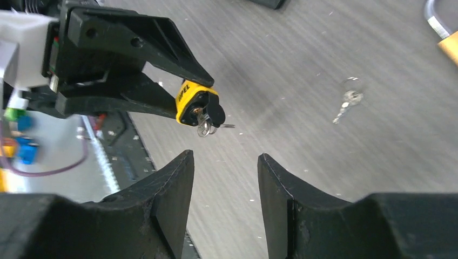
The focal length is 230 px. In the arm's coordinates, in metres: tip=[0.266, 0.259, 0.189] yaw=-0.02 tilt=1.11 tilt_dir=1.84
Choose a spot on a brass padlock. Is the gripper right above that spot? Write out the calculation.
Brass padlock: pixel (447, 44)
Going straight down, the gripper lands at: (296, 161)
Gap right in the image ≈ 0.154 m
Gap up in the image ≈ 0.111 m
Image right, in the arm's axes = (cos(yaw), sin(yaw)) = (cos(-0.02), sin(-0.02)) = (1.000, -0.020)
Image up, in the arm's axes = (-sin(yaw), cos(yaw)) = (0.020, 1.000)
Move = gap right × image right + gap up × image up = 0.154 × (1.000, -0.020) + 0.111 × (0.020, 1.000) = (0.156, 0.108) m
Target = tip + move = (0.266, 0.259) + (0.156, 0.108) = (0.422, 0.367) m
Length of the move = √(0.156² + 0.108²) = 0.190 m
Lined up (within 0.02 m)? 0.190 ≥ 0.02, so no
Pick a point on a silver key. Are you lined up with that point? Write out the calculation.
Silver key: pixel (354, 96)
Going straight down, the gripper lands at: (296, 161)
Gap right in the image ≈ 0.071 m
Gap up in the image ≈ 0.074 m
Image right, in the arm's axes = (cos(yaw), sin(yaw)) = (cos(-0.02), sin(-0.02)) = (1.000, -0.020)
Image up, in the arm's axes = (-sin(yaw), cos(yaw)) = (0.020, 1.000)
Move = gap right × image right + gap up × image up = 0.071 × (1.000, -0.020) + 0.074 × (0.020, 1.000) = (0.072, 0.073) m
Target = tip + move = (0.266, 0.259) + (0.072, 0.073) = (0.338, 0.332) m
Length of the move = √(0.072² + 0.073²) = 0.103 m
Lined up (within 0.02 m)? 0.103 ≥ 0.02, so no
